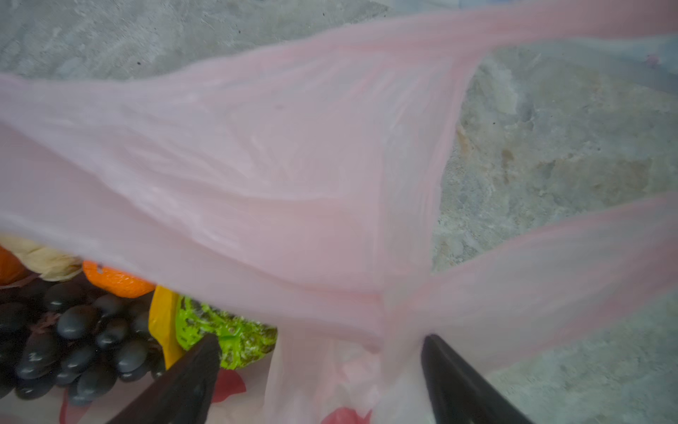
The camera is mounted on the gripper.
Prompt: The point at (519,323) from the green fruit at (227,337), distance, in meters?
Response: Roughly 0.232 meters.

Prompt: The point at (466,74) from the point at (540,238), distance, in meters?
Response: Roughly 0.155 meters.

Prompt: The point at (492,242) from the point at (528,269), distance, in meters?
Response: Roughly 0.035 meters.

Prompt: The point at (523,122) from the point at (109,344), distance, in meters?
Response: Roughly 0.373 meters.

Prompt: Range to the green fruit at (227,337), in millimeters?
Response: Roughly 146 millimeters.

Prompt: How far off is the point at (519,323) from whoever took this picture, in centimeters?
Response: Roughly 20.0 centimeters.

